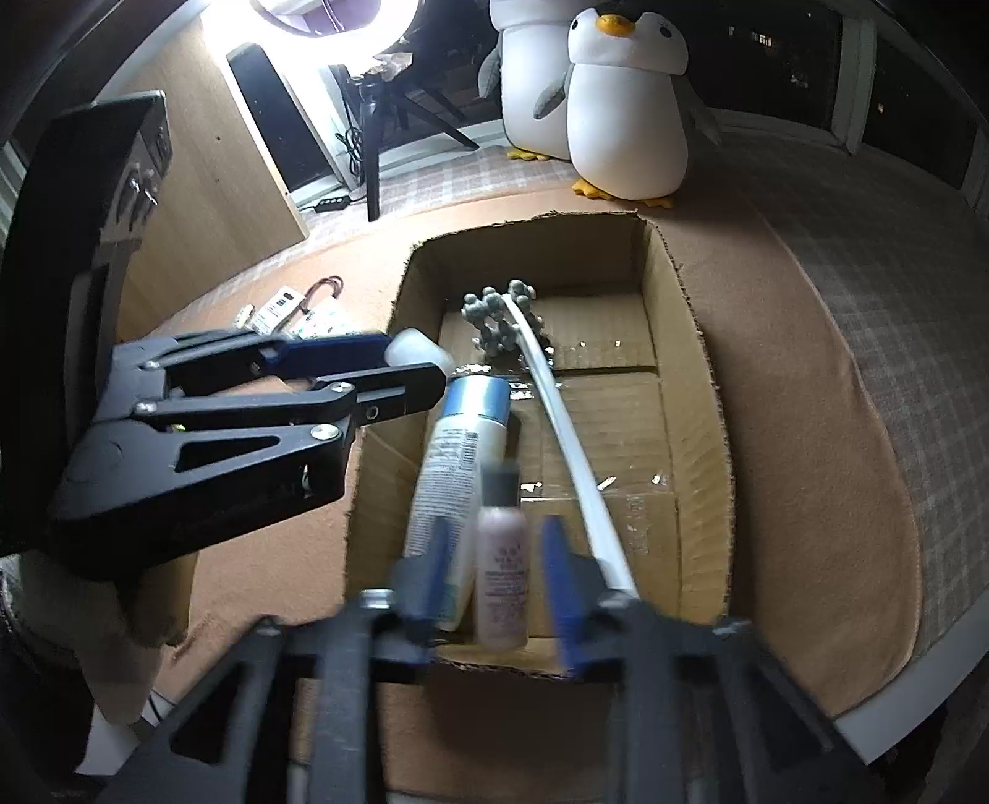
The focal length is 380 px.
- With y measured upward from the image's bottom edge, which of the white bottle at (499, 595) or the blue lid comes first when sorting by y ascending?
[a] the white bottle
[b] the blue lid
- [a] the white bottle
- Would `dist(the blue lid) < dist(the cap at (499, 478))` evaluate to true, with dist measured from the camera?
[a] yes
[b] no
- [b] no
- In 'the white bottle at (499, 595) is ___ the camera than the blue lid', which phrase, closer to or farther from, would make the sentence wrong?
[a] closer to
[b] farther from
- [b] farther from
